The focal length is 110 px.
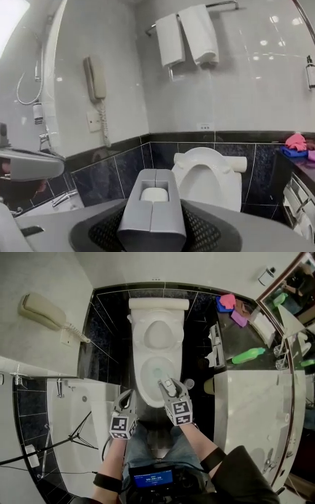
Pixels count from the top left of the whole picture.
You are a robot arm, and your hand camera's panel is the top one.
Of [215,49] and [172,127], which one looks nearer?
[215,49]

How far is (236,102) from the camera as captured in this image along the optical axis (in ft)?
1.68

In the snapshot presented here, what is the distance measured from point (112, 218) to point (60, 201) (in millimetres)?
980

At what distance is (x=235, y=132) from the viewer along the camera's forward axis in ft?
1.72

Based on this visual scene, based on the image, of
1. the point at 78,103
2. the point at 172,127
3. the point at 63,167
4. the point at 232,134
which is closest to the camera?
the point at 63,167

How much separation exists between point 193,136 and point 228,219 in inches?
24.75

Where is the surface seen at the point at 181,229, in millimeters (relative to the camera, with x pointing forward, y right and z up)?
(53, 16, -67)

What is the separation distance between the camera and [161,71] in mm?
714

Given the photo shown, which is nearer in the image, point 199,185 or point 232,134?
point 199,185

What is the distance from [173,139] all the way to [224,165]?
1.268ft

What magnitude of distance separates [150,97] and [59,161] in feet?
2.35

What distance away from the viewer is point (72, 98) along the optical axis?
0.39 m

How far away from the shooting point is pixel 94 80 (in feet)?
1.40

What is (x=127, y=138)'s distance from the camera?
0.64 meters

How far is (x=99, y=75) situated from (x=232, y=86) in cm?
65.2

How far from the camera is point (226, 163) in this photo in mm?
373

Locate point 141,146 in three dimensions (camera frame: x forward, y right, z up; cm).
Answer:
(74.1, -11.1, -14.2)

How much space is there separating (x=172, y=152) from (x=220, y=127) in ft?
1.14

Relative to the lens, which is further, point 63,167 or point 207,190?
point 207,190

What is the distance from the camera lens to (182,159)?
0.47 m

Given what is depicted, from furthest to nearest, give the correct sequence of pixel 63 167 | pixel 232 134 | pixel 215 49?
pixel 232 134 → pixel 215 49 → pixel 63 167

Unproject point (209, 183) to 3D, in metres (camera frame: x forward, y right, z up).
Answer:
(0.415, 0.234, -0.245)

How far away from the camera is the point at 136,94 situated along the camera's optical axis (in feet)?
2.41
